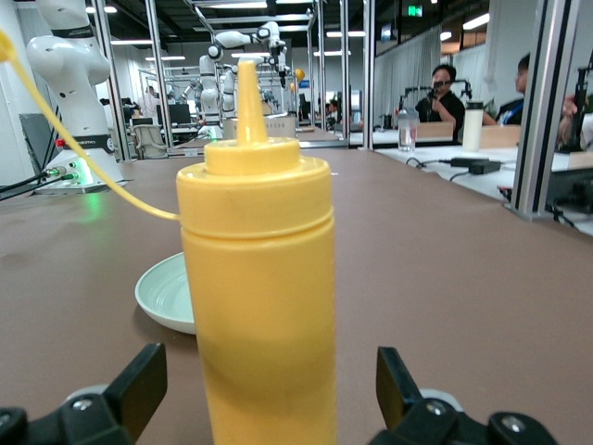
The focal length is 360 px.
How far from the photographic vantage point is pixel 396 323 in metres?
0.321

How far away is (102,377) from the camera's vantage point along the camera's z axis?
0.266m

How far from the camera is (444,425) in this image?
0.097 meters

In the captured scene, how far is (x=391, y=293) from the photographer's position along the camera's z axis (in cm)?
37.4

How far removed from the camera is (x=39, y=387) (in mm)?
259

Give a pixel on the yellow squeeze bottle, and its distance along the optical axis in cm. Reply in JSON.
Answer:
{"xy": [258, 306], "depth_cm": 12.7}

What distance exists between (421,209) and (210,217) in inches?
24.33

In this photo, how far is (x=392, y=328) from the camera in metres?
0.313

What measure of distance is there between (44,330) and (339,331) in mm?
273

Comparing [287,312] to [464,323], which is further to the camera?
[464,323]

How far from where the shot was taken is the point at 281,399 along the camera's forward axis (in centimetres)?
14.4

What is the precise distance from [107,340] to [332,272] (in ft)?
0.850

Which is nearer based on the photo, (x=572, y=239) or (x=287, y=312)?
(x=287, y=312)

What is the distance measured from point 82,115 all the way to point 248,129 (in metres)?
1.062

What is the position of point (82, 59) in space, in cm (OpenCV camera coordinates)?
(-57.2, -43.4, 93.7)

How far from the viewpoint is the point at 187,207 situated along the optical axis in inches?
4.93

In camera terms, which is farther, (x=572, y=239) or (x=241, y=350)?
(x=572, y=239)

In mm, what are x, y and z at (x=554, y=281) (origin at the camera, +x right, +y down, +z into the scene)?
(278, 62, 386)
